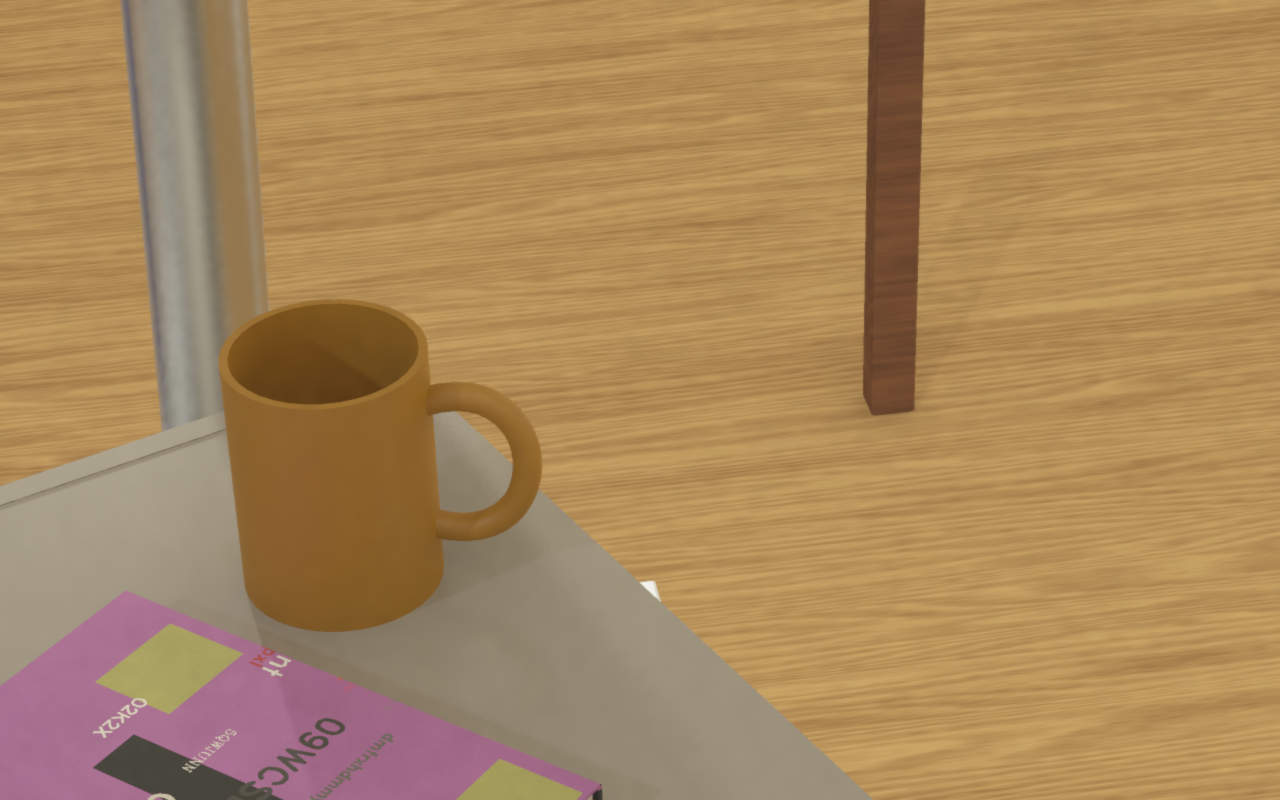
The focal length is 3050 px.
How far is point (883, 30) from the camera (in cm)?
338.3
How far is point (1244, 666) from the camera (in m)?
3.23
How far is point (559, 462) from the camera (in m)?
3.60
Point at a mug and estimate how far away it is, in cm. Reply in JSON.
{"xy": [350, 464], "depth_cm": 99.4}
